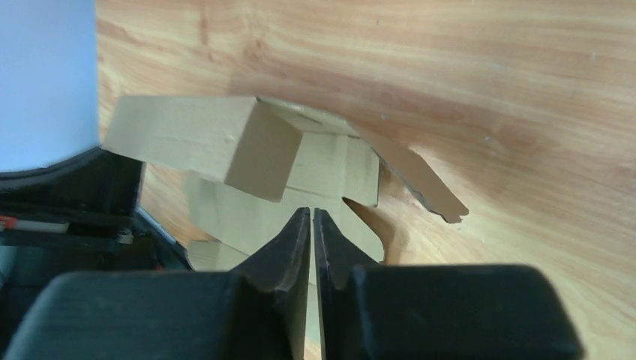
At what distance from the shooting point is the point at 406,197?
0.746 feet

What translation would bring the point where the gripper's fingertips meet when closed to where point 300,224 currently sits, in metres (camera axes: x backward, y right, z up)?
(0.030, 0.001, 0.001)

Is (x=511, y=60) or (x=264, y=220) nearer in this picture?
(x=511, y=60)

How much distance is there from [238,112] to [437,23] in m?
0.133

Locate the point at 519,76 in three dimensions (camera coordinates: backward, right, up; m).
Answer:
(-0.175, 0.112, 0.056)

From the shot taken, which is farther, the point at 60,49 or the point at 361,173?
the point at 60,49

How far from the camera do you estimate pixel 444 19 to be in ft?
0.640

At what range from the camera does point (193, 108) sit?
0.202m

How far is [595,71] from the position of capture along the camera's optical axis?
155mm

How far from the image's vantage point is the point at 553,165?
0.560 ft

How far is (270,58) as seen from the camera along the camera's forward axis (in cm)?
29.1

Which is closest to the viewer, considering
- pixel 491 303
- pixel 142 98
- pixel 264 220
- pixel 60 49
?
pixel 491 303

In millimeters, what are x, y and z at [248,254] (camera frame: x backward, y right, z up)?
(-354, -73, -84)

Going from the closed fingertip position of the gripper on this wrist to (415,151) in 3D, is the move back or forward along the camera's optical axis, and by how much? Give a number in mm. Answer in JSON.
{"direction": "forward", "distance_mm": 68}

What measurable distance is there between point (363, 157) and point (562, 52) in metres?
0.130

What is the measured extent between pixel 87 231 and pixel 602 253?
338 mm

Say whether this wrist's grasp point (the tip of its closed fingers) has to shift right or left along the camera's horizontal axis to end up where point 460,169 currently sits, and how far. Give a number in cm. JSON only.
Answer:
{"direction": "right", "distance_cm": 9.7}

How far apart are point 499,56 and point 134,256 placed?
19.13 inches

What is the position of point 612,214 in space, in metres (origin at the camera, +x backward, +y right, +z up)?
(-0.159, 0.148, -0.018)

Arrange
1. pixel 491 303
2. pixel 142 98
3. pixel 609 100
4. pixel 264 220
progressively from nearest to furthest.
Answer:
1. pixel 491 303
2. pixel 609 100
3. pixel 142 98
4. pixel 264 220

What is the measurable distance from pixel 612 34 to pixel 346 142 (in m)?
0.158

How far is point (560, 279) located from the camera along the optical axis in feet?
0.577

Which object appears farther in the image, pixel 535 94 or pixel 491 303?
pixel 535 94

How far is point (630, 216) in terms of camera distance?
0.155 metres

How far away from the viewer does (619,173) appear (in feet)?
0.508

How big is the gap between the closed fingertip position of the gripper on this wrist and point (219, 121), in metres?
0.078
